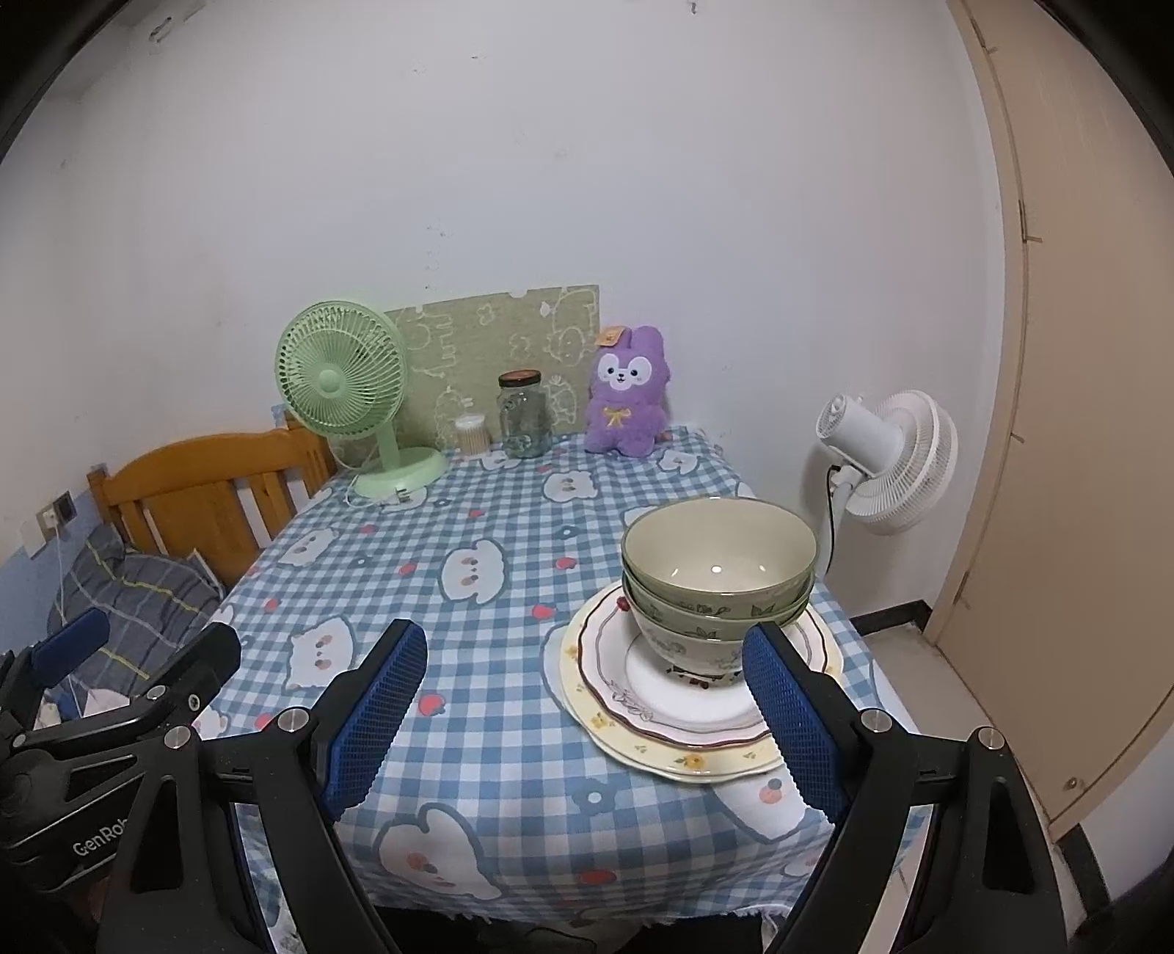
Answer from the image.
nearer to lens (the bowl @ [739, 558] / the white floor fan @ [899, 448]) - the bowl
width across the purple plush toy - 122 mm
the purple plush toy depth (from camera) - 707 mm
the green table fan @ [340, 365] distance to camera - 534 mm
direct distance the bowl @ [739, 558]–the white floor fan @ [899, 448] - 594 mm
